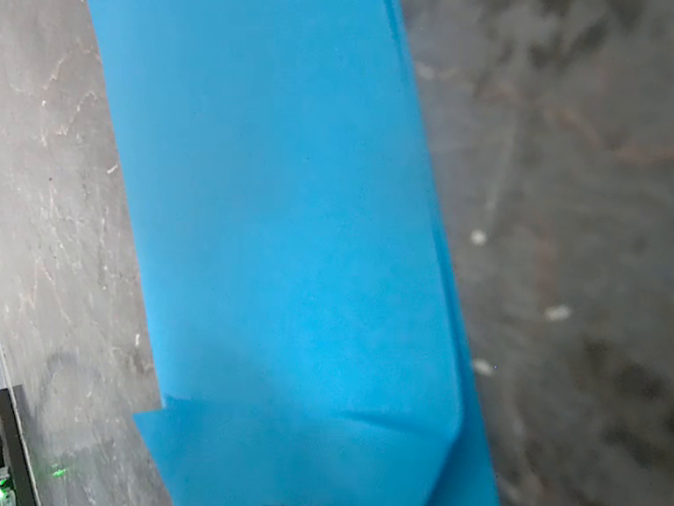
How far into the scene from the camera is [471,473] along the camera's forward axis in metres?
0.068

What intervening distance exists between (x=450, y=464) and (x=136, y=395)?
130mm

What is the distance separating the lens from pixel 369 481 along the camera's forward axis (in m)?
0.082

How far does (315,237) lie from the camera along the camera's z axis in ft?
0.282

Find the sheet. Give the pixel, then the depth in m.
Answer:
(262, 131), 0.095 m

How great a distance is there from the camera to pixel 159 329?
150 mm

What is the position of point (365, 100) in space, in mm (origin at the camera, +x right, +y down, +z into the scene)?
(3, -18, 74)

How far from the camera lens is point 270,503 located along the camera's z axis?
10.6 cm

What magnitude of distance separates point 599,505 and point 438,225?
0.029 metres

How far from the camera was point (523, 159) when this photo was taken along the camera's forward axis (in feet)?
0.192

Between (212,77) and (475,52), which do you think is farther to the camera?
(212,77)

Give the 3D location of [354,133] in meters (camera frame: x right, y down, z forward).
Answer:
(0.002, -0.015, 0.076)

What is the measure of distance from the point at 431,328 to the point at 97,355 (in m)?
0.173

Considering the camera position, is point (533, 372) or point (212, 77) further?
point (212, 77)

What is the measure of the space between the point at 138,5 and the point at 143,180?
0.131 feet

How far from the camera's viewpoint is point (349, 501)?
8.6 centimetres

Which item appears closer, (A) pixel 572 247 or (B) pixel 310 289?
(A) pixel 572 247

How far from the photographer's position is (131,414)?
0.181 meters
